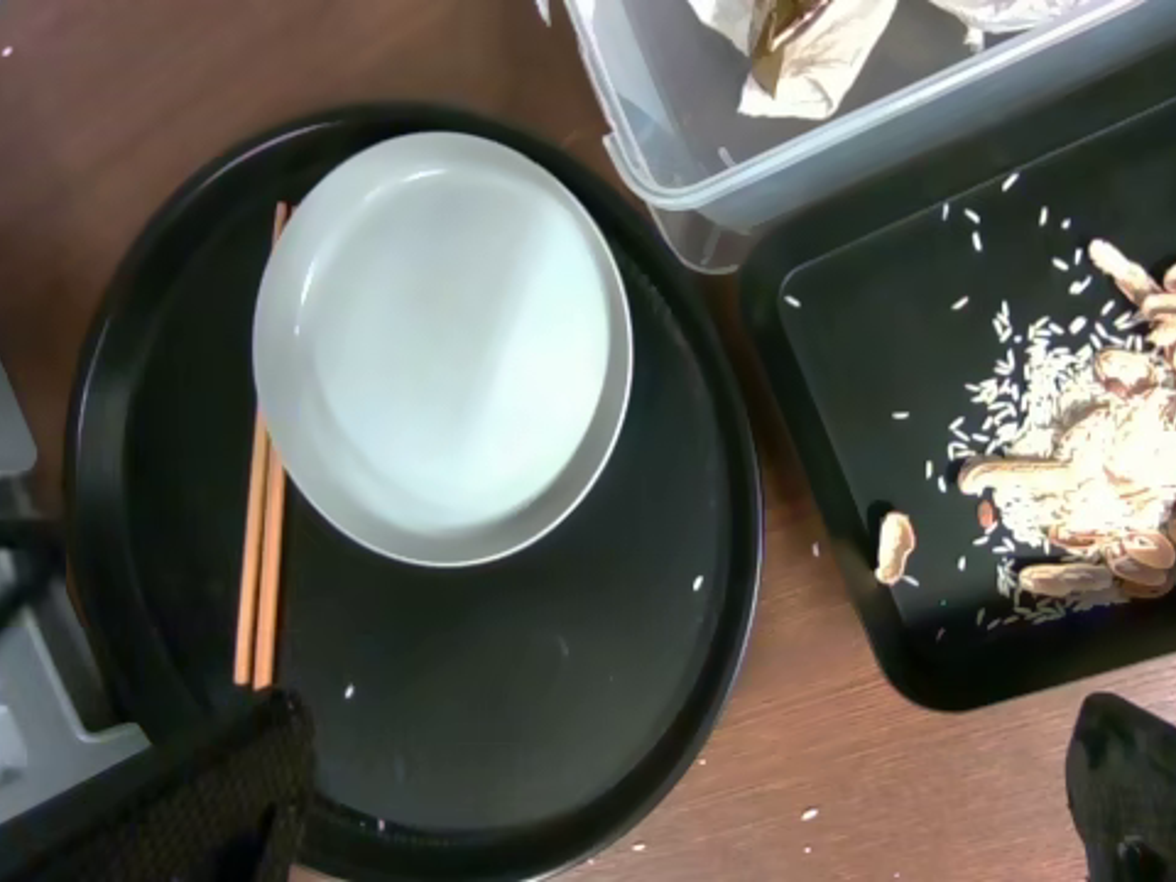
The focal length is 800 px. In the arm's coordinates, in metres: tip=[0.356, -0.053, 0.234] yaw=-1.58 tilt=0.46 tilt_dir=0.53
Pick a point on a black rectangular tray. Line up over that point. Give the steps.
Black rectangular tray: pixel (893, 344)
Spot straight below the gripper: (831, 507)
Offset right in the image: about 0.022 m
Offset up in the image: about 0.064 m
Image right, in the arm's axes = (cos(yaw), sin(yaw)) = (cos(-1.58), sin(-1.58)) = (-0.009, -1.000)
Image up, in the arm's axes = (-sin(yaw), cos(yaw)) = (1.000, -0.009)
Move = offset right * image right + offset up * image up = 0.022 * (-0.009, -1.000) + 0.064 * (1.000, -0.009) = (0.064, -0.023) m
New position = tip + move = (0.356, -0.053) + (0.064, -0.023) = (0.420, -0.076) m
Distance to move = sqrt(0.064^2 + (-0.023)^2) = 0.068 m
Already lined up (within 0.02 m)? 0.068 >= 0.02, so no
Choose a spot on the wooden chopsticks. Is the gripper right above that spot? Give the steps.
Wooden chopsticks: pixel (260, 552)
Spot straight below the gripper: (831, 507)
Offset right in the image: about -0.283 m
Offset up in the image: about -0.035 m
Image right, in the arm's axes = (cos(yaw), sin(yaw)) = (cos(-1.58), sin(-1.58)) = (-0.009, -1.000)
Image up, in the arm's axes = (-sin(yaw), cos(yaw)) = (1.000, -0.009)
Move = offset right * image right + offset up * image up = -0.283 * (-0.009, -1.000) + (-0.035) * (1.000, -0.009) = (-0.032, 0.283) m
New position = tip + move = (0.356, -0.053) + (-0.032, 0.283) = (0.324, 0.230) m
Distance to move = sqrt((-0.032)^2 + 0.283^2) = 0.285 m
Lined up (within 0.02 m)? 0.285 >= 0.02, so no
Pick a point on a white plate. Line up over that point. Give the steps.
White plate: pixel (439, 344)
Spot straight below the gripper: (831, 507)
Offset right in the image: about -0.179 m
Offset up in the image: about 0.067 m
Image right, in the arm's axes = (cos(yaw), sin(yaw)) = (cos(-1.58), sin(-1.58)) = (-0.009, -1.000)
Image up, in the arm's axes = (-sin(yaw), cos(yaw)) = (1.000, -0.009)
Move = offset right * image right + offset up * image up = -0.179 * (-0.009, -1.000) + 0.067 * (1.000, -0.009) = (0.069, 0.178) m
New position = tip + move = (0.356, -0.053) + (0.069, 0.178) = (0.425, 0.125) m
Distance to move = sqrt(0.069^2 + 0.178^2) = 0.191 m
Already lined up (within 0.02 m)? 0.191 >= 0.02, so no
